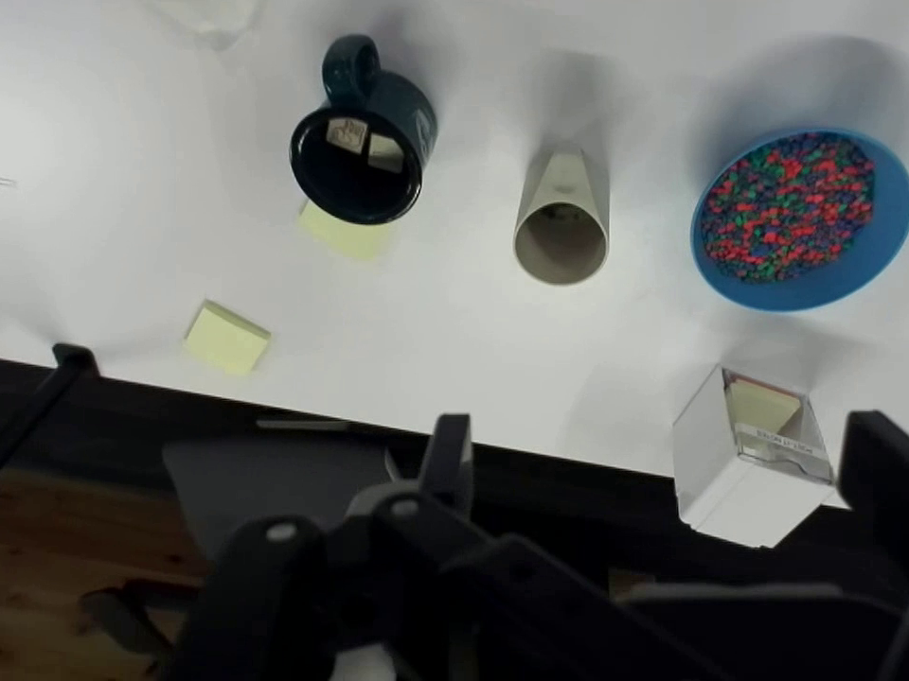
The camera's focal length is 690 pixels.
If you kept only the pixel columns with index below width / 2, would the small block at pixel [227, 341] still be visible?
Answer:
Yes
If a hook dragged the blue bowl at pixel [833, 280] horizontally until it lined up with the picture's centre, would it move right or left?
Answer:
Left
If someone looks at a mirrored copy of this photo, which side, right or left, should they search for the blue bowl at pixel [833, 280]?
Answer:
Left
